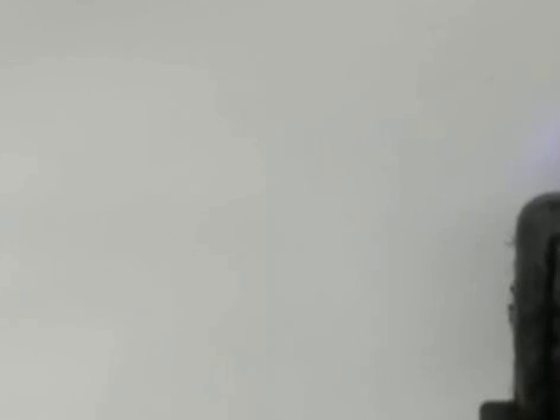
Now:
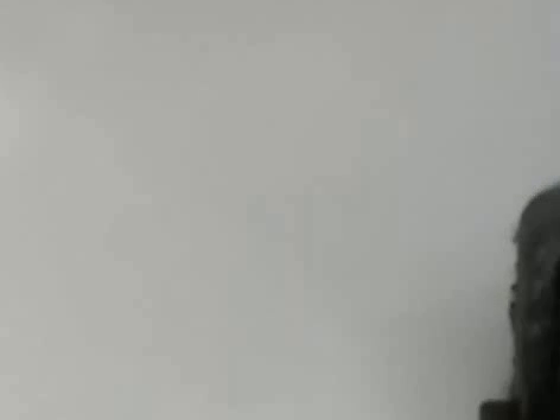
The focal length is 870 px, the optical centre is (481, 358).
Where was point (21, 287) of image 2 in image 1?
out of view
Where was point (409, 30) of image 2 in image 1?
out of view
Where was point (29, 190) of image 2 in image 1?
out of view
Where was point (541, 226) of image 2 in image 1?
moved
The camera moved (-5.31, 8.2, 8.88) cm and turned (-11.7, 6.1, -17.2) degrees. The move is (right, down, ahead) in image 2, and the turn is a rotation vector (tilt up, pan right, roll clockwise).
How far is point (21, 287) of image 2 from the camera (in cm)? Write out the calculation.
Same point in image 1: out of view, so can't triangulate
Depth by eye: about 17.4 cm
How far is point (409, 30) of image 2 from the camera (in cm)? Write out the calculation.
Same point in image 1: out of view, so can't triangulate
Depth by eye: about 15.8 cm
